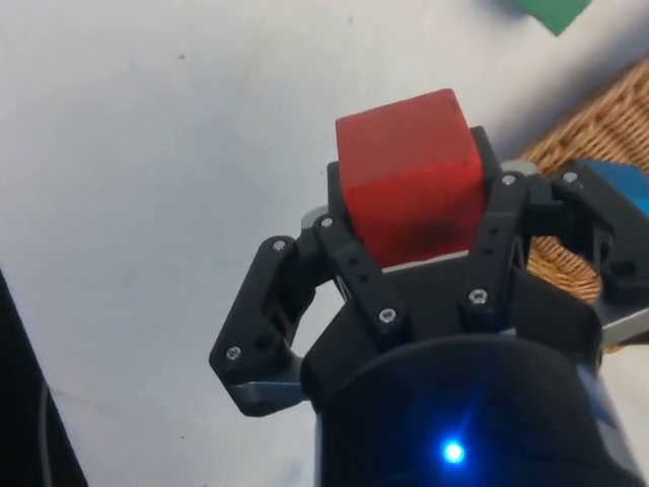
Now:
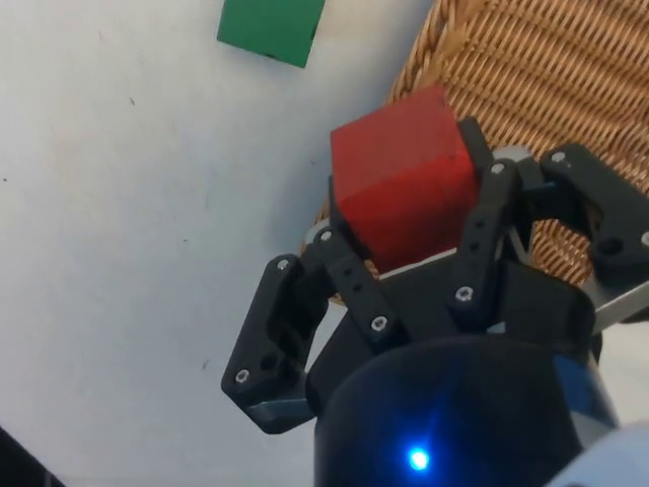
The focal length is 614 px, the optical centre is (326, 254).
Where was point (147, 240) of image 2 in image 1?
[286, 163]
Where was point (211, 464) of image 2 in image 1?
[223, 407]
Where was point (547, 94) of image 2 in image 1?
out of view
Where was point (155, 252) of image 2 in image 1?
[288, 176]
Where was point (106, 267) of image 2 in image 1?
[232, 178]
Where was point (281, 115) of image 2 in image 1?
[473, 78]
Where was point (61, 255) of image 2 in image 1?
[194, 152]
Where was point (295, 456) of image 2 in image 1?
[309, 417]
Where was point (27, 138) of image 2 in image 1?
[228, 24]
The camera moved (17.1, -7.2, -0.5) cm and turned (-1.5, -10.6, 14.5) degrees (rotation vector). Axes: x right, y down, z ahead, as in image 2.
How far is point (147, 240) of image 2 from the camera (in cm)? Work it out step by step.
Match in image 1: (286, 163)
Lens distortion: small
With the camera's turn undone = (286, 163) rotated by (1.5, 10.6, -14.5) degrees = (375, 145)
Parallax in x = 375 - 147 = 228 px
Pixels from centre = 375 - 326 = 49 px
Depth = (focal length * move right - pixels from centre * move ahead) / parallax = (614 * 17.1 - 49 * (-0.5)) / 228 = (10499.4 - (-24.5)) / 228 = 10523.9 / 228 = 46.2 cm
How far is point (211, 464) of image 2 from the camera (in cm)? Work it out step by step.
Match in image 1: (223, 407)
Lens distortion: small
With the camera's turn undone = (223, 407) rotated by (1.5, 10.6, -14.5) degrees = (375, 395)
Parallax in x = 375 - 211 = 164 px
Pixels from centre = 375 - 326 = 49 px
Depth = (focal length * move right - pixels from centre * move ahead) / parallax = (614 * 17.1 - 49 * (-0.5)) / 164 = (10499.4 - (-24.5)) / 164 = 10523.9 / 164 = 64.2 cm
